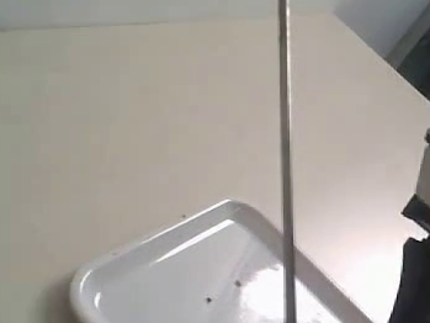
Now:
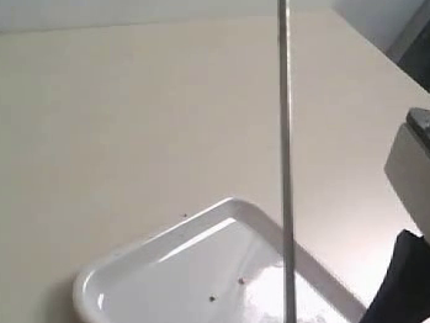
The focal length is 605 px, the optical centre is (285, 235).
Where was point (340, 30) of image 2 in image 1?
[341, 34]
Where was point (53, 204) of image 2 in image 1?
[51, 202]
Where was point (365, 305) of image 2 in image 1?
[364, 308]
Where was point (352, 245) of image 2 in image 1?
[350, 250]
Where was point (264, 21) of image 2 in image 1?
[265, 24]
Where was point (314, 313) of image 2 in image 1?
[310, 317]
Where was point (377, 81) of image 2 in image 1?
[377, 87]
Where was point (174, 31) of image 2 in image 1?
[175, 32]
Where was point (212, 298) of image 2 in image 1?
[209, 300]
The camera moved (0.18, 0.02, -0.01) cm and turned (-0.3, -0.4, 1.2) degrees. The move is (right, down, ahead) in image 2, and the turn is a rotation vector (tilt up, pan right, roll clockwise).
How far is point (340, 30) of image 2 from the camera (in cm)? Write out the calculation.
In image 1: (341, 34)
Lens distortion: small
Corrected for the turn = (341, 34) rotated by (0.3, 0.4, -1.2) degrees = (341, 29)
Parallax in x = 341 - 340 = 1 px, too small to triangulate
Depth by eye ≈ 93.3 cm
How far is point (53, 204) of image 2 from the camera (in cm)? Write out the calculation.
In image 1: (51, 202)
Lens distortion: small
Corrected for the turn = (51, 202) rotated by (0.3, 0.4, -1.2) degrees = (55, 204)
Parallax in x = 55 - 53 = 2 px, too small to triangulate
Depth by eye ≈ 37.5 cm
